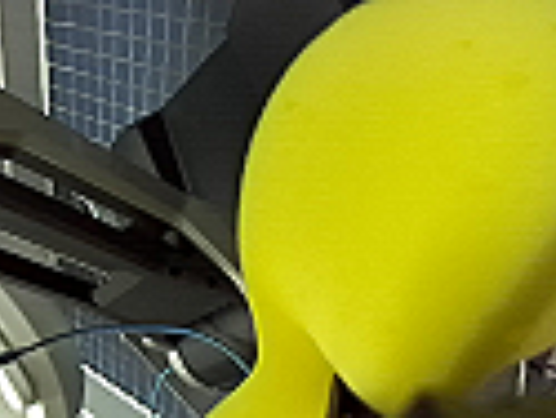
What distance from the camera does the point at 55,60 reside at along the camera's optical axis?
104.5 cm

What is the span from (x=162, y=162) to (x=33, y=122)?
0.29 m

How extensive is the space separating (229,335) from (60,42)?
3.244 feet

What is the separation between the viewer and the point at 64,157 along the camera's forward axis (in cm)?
27.3

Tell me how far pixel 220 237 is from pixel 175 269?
0.04 meters

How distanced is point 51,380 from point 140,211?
0.44 m

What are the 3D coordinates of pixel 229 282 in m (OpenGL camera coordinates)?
(-0.039, -0.060, -0.318)

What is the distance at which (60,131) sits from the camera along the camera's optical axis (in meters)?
0.28

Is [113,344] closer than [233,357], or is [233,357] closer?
[233,357]

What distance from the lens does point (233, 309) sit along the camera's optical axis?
352 mm

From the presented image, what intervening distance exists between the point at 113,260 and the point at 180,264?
0.05m

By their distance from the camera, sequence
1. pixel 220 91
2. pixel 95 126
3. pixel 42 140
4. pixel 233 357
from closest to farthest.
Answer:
1. pixel 42 140
2. pixel 233 357
3. pixel 220 91
4. pixel 95 126

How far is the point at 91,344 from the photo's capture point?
1.23m

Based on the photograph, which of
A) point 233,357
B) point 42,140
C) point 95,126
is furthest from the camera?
point 95,126

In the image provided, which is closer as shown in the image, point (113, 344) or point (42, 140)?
point (42, 140)

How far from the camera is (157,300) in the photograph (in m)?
0.33

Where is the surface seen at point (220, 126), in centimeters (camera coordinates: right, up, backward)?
(-7.4, 10.7, -51.3)

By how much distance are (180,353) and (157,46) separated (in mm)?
684

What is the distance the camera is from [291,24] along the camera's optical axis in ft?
1.23

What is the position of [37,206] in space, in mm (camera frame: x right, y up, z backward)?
(-153, 1, -259)

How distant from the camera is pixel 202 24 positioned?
2.527 feet

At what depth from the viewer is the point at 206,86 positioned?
1.714ft
